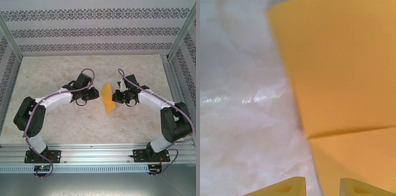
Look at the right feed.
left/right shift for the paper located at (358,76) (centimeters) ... 2 right
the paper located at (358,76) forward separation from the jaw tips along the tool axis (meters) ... 0.08
